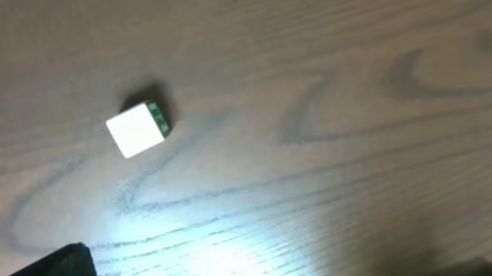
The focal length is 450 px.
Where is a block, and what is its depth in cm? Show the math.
Pixel: (137, 127)
Opposite edges: (115, 140), (163, 116)
Span in the image = √((163 - 115)² + (140 - 116)²) = 54 px
Real span ≈ 3.6 cm
Distance from the camera = focal length · real span / span in the image = 450 · 3.6 / 54 = 30.0 cm
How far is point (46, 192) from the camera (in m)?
0.341
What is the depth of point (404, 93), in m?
0.358
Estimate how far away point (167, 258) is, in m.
0.357
